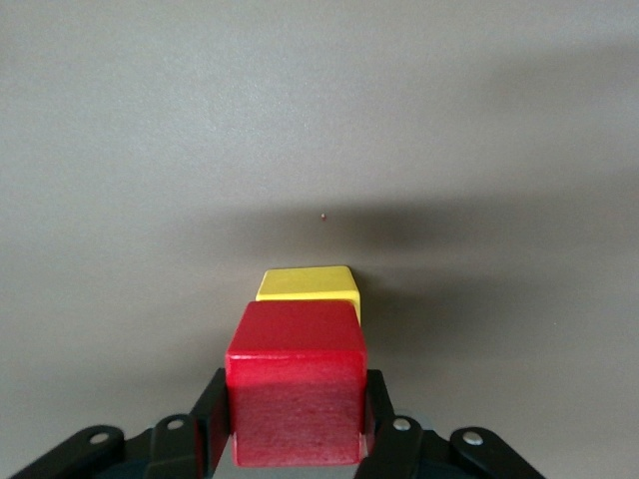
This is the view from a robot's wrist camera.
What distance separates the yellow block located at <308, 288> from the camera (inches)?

Maybe 7.6 in.

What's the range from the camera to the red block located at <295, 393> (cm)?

That's 13.9 cm.

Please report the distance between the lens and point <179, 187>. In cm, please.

It's roughly 22.1 cm from the lens.

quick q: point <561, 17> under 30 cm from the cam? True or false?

True.

